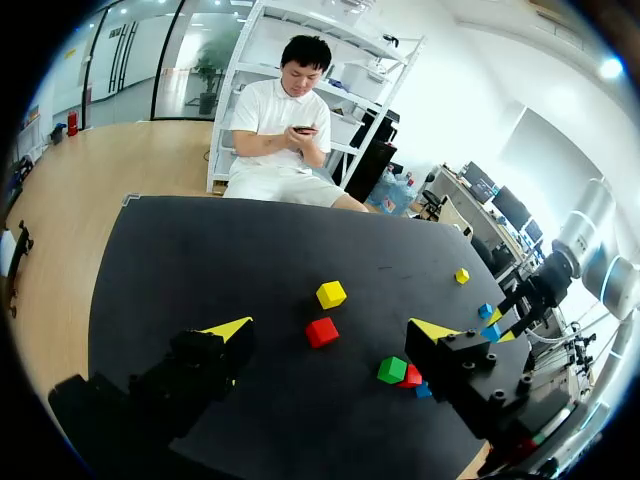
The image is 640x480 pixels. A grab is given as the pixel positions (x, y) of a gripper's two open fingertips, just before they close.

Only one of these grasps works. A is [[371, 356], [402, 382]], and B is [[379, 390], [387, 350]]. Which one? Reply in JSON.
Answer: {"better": "B", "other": "blocked"}

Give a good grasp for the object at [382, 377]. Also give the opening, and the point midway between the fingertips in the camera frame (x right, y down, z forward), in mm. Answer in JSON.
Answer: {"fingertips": [[383, 393], [393, 351]], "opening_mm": 75, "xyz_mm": [89, 193, 268]}

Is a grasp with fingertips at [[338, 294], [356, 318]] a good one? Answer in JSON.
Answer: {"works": false, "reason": "finger_hits_object"}

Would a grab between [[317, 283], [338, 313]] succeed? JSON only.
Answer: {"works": true}

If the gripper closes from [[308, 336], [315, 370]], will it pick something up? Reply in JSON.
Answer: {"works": false, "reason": "finger_hits_object"}

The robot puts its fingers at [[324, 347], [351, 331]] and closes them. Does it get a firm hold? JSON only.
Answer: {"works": false, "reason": "finger_hits_object"}

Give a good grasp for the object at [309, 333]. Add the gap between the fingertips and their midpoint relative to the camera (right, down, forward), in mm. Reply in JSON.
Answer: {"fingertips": [[301, 318], [334, 353]], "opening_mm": 67, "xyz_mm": [-16, 127, 271]}

